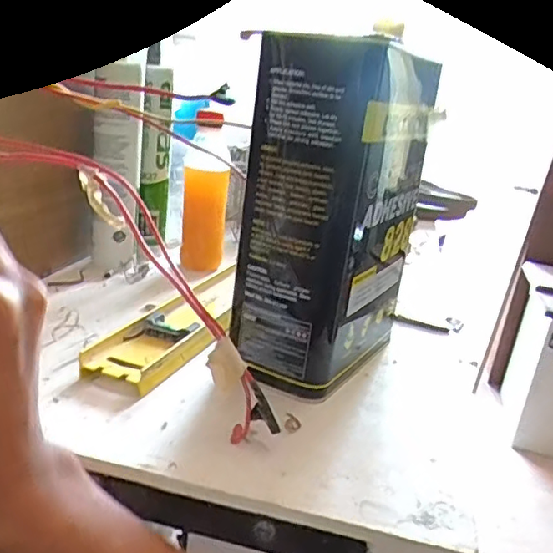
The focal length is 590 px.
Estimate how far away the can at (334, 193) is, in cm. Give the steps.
Edges: (332, 35), (320, 399)
True size ≈ 28.2 cm
Size in pixels = sqrt((332 - 320)^2 + (399 - 35)^2) = 364 px
Distance from the camera = focal length * true size / size in pixels = 590 * 28.2 / 364 = 45.7 cm
